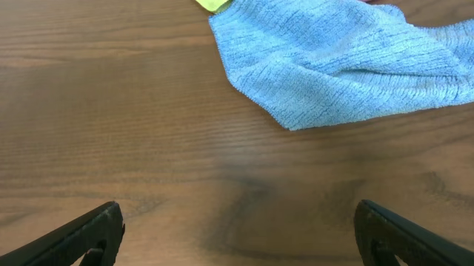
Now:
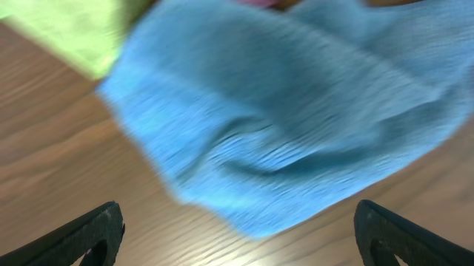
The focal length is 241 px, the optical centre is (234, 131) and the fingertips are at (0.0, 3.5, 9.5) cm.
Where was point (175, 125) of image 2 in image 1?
[249, 44]
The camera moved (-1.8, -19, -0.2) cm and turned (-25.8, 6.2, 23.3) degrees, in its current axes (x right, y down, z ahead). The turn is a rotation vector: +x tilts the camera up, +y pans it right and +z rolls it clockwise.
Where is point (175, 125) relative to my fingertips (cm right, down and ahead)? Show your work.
Match in image 1: (249, 44)
Lens distortion: small
With the camera's turn undone = (249, 44) rotated by (25.8, -6.2, -23.3) degrees = (148, -105)
Disparity in y = -105 - 125 = -230 px
Pixels from centre = -105 - 131 = -236 px
Depth = (focal length · move down - pixels from centre · move ahead) / disparity = (241 · (-19) - (-236) · (-0.2)) / (-230) = (-4579 - 47.2) / (-230) = -4626.2 / (-230) = 20.1 cm
Right of the camera = (x - centre x) · depth / focal length = (175 - 234) · 20.1 / 241 = -4.9 cm
Down from the camera = (y - centre y) · depth / focal length = (125 - 131) · 20.1 / 241 = -0.5 cm
From the fingertips = (right, down, depth) - fingertips = (-4.9, -0.5, 20.1) - (0.0, 3.5, 9.5) = (-4.9, -4.0, 10.6) cm
If I closed now, would that point be between the fingertips? no
